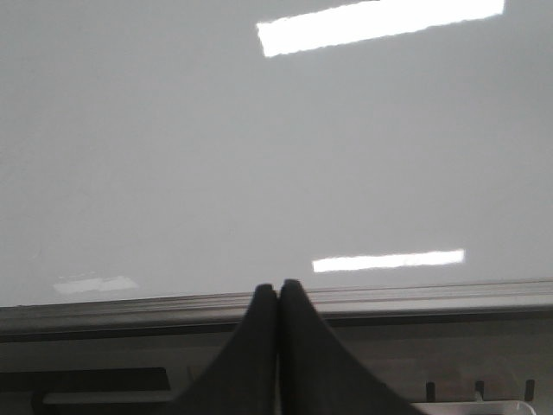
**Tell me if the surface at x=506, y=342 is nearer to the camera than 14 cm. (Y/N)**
N.

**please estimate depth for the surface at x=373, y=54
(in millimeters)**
Estimated at 331 mm.

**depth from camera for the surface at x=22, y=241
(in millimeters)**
Its depth is about 356 mm.

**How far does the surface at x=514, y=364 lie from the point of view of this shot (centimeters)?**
Somewhere near 34 cm.

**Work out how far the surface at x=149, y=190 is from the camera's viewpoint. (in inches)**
14 in or so.

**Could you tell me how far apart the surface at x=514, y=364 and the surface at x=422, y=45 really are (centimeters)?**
Around 26 cm, point to point.

